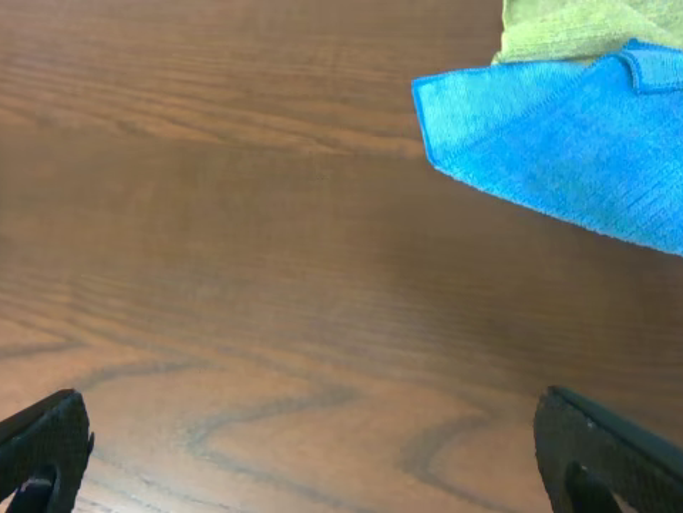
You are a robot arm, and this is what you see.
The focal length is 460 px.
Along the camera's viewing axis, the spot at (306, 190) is 35.5 centimetres out.
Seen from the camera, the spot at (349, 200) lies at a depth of 35.1 centimetres.
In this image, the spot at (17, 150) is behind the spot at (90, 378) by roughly 7.7 centimetres.
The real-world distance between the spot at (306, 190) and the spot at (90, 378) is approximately 20.5 centimetres.
